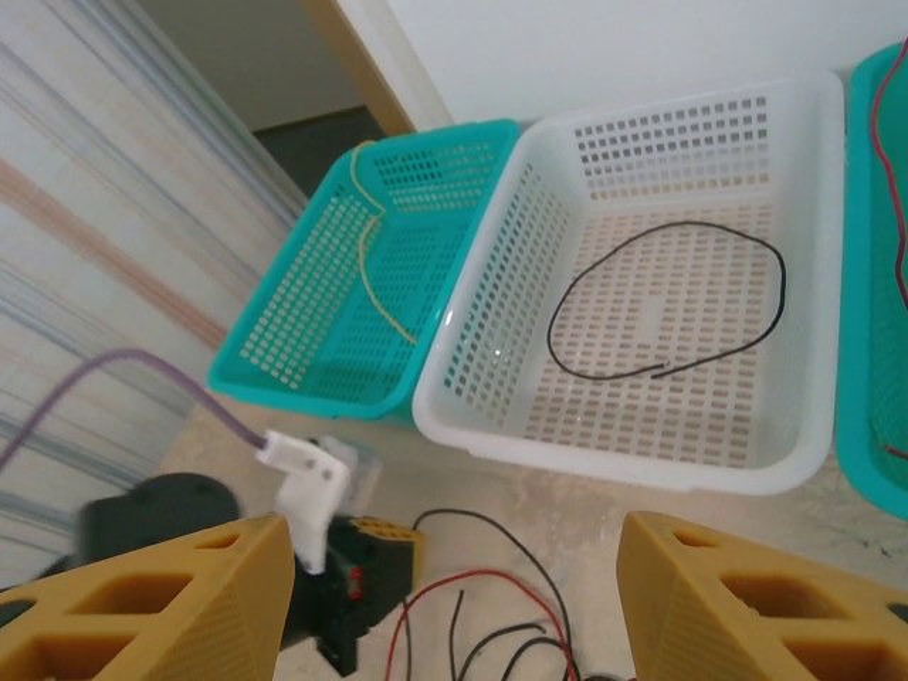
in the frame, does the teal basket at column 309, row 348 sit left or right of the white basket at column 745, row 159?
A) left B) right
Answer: A)
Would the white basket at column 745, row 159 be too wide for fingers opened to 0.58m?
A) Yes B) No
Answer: B)
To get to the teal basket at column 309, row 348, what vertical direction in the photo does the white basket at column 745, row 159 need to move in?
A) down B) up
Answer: A)
